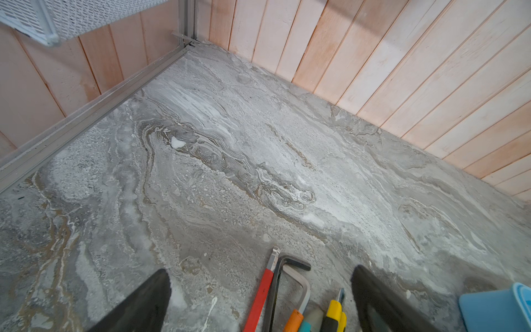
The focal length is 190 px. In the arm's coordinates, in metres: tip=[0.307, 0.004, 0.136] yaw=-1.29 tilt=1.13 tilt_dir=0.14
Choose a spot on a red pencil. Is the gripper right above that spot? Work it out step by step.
Red pencil: at (260, 299)
Where the gripper would land: (222, 300)
Gap right in the image: about 0.039 m
Gap up in the image: about 0.000 m
Image right, in the arm's axes = (cos(yaw), sin(yaw)) = (cos(-1.29), sin(-1.29)) = (0.277, -0.961)
Image up, in the arm's axes = (-sin(yaw), cos(yaw)) = (0.961, 0.277)
Move = gap right * image right + gap up * image up = 0.039 * (0.277, -0.961) + 0.000 * (0.961, 0.277) = (0.011, -0.037) m
New position = tip + move = (0.307, 0.004) + (0.011, -0.037) = (0.318, -0.033) m
Length of the move = sqrt(0.011^2 + (-0.037)^2) = 0.039 m
Lined up (within 0.02 m)? 0.039 >= 0.02, so no
